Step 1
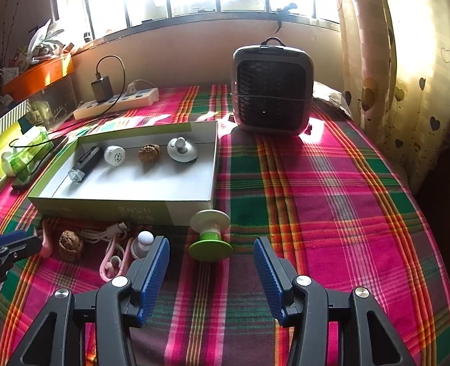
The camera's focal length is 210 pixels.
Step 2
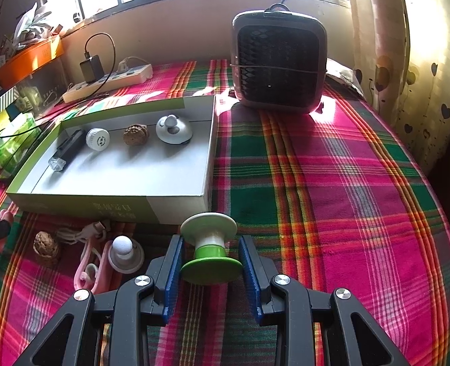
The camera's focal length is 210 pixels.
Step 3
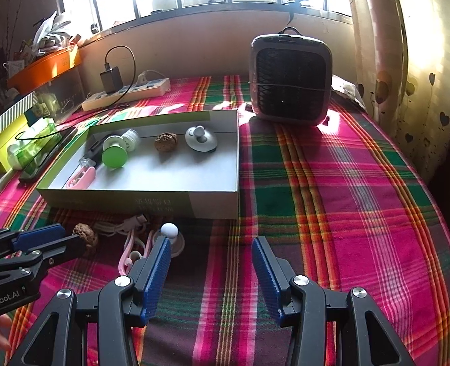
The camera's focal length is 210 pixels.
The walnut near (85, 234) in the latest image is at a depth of 143 mm.
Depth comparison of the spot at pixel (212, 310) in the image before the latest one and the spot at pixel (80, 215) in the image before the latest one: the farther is the spot at pixel (80, 215) in the image before the latest one.
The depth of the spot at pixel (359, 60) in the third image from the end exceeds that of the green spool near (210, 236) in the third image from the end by 181 mm.
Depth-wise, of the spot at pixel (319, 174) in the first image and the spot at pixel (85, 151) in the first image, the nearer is the spot at pixel (319, 174) in the first image.
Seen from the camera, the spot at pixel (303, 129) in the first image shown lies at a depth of 282 mm.
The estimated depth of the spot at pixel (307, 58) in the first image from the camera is 221 mm.
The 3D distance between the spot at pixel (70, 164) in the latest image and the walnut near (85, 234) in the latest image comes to 157 mm.
